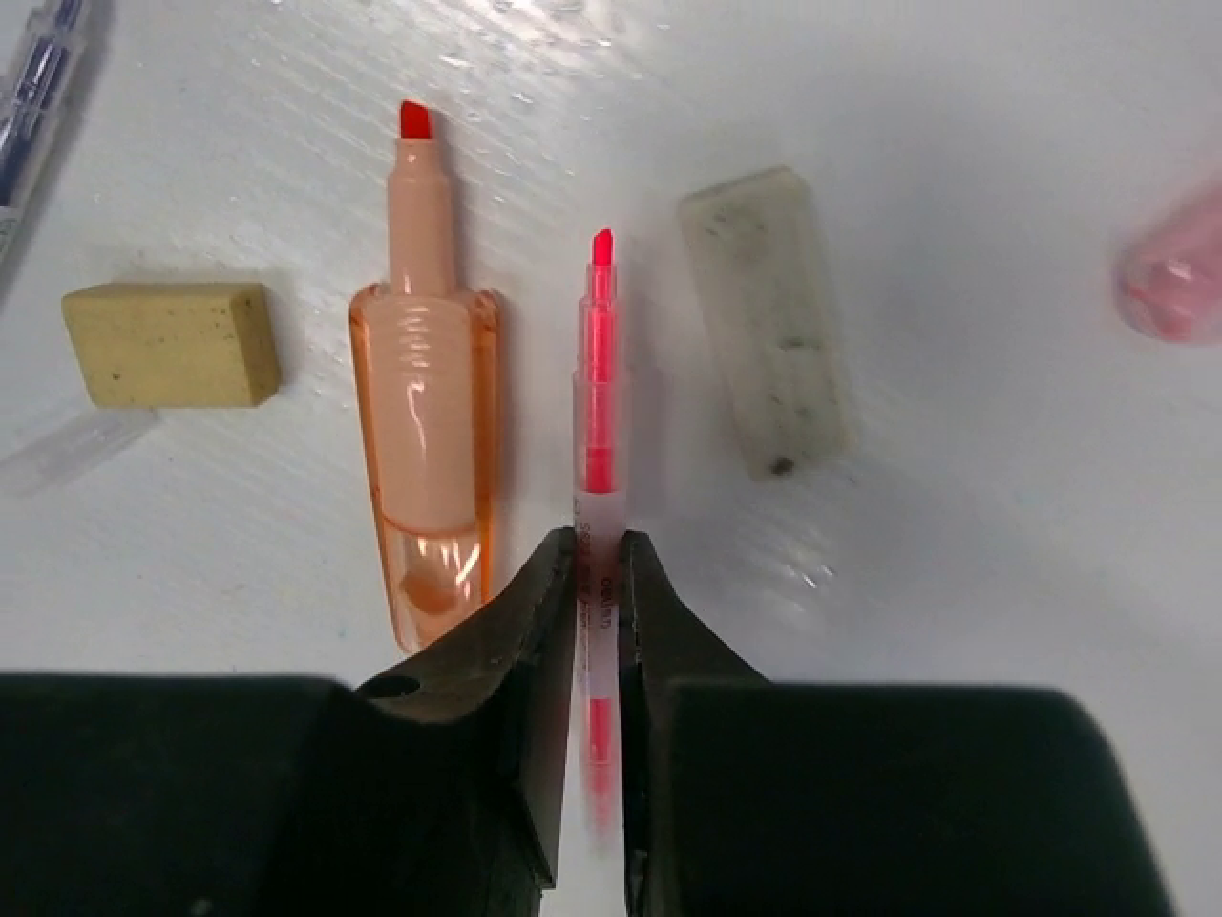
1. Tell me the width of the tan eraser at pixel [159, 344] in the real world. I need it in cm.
2.2cm
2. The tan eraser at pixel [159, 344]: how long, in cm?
3.5cm
